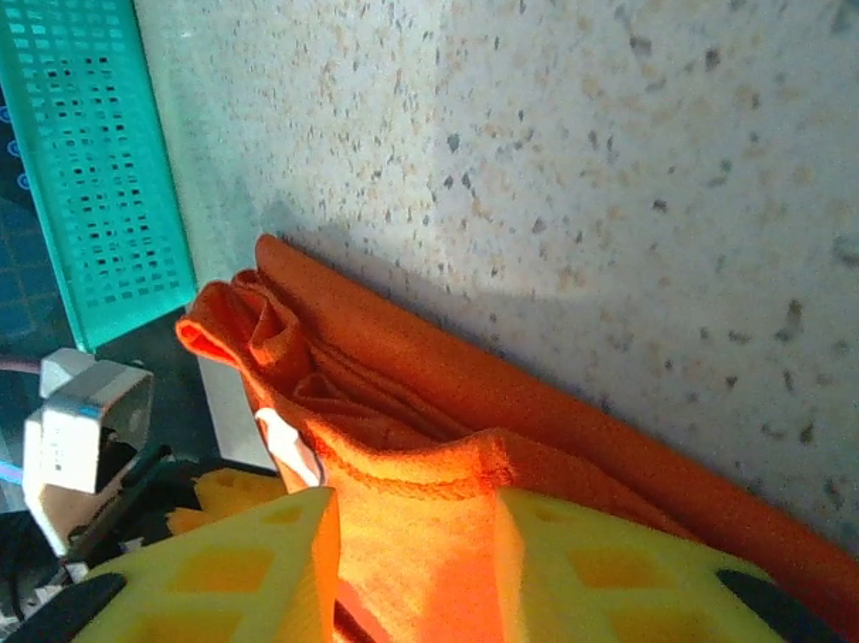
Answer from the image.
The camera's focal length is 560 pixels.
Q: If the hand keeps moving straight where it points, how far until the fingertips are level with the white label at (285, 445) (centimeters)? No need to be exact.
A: Around 5 centimeters
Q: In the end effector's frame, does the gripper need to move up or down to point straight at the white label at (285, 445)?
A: Down
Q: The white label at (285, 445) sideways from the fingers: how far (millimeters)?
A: 35 millimeters left
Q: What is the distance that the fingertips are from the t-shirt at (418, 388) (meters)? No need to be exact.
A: Around 0.04 meters
